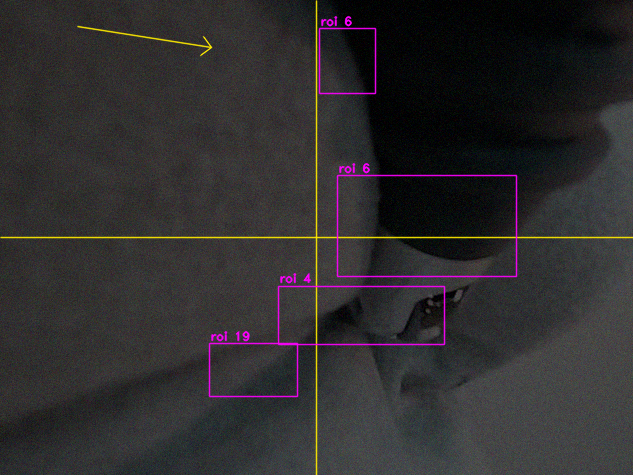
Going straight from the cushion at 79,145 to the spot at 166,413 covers 4.0 centimeters.
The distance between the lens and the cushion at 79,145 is 4.6 centimeters.
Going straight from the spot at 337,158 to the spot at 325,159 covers 0.2 centimeters.
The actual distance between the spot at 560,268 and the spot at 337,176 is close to 4.7 centimeters.
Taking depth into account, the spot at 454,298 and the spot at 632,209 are 3.5 centimeters apart.
